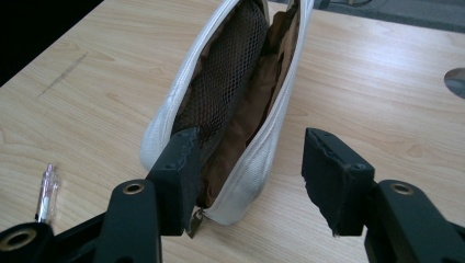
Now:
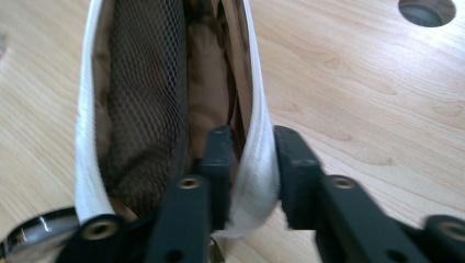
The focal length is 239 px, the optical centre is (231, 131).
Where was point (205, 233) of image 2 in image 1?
on the gripper
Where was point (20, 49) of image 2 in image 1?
[77, 180]
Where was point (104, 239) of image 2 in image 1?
on the gripper
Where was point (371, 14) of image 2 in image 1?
[425, 96]
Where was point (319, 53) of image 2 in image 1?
[396, 142]
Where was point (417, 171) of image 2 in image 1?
out of view
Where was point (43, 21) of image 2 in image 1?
[95, 143]
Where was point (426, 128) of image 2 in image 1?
out of view
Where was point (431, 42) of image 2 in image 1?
out of view
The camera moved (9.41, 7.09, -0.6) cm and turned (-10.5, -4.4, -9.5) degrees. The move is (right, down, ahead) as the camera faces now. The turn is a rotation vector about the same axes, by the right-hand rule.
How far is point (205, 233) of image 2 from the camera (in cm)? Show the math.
Same point in image 1: it moves with the camera, so can't triangulate
Estimated depth ≈ 5.2 cm
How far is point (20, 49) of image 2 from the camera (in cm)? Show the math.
Same point in image 1: (77, 180)
Lens distortion: small
Corrected for the turn = (77, 180) rotated by (10.5, 4.4, 9.5) degrees = (101, 112)
Shift in x = 101 - 20 = 81 px
Pixels from centre = 101 - 231 = -130 px
Depth = (focal length · move right - pixels from centre · move ahead) / shift = (239 · 9.41 - (-130) · (-0.6)) / 81 = (2248.99 - 78) / 81 = 2170.99 / 81 = 26.8 cm
